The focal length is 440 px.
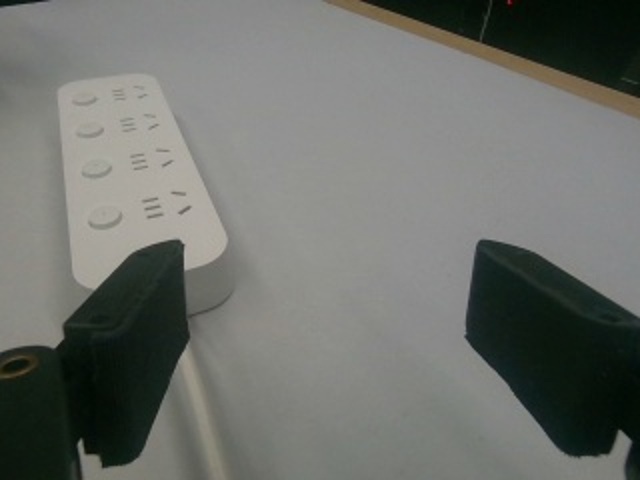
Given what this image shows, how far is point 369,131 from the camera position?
34.5 centimetres

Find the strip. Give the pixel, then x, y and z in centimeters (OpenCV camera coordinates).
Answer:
[135, 171], at (-10.0, -3.7, 22.7)

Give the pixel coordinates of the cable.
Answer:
[201, 421]

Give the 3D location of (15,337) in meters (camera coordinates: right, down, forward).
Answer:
(-0.137, 0.044, 0.182)

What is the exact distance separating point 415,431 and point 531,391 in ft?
0.341

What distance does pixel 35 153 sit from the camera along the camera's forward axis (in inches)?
11.09

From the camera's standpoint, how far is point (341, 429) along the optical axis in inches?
6.83

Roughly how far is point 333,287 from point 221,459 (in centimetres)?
9.8

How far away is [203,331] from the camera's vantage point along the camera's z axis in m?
0.197

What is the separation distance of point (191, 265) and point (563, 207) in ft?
0.801

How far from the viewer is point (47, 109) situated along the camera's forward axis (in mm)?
324

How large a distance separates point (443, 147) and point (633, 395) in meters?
0.287

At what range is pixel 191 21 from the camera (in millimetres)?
492

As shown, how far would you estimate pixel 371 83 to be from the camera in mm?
410

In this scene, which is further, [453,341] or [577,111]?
[577,111]

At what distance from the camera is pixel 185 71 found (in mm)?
395

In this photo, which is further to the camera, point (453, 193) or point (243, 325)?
point (453, 193)

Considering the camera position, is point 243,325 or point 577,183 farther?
point 577,183

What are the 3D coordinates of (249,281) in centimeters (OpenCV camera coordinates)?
(-3.7, 2.1, 22.2)
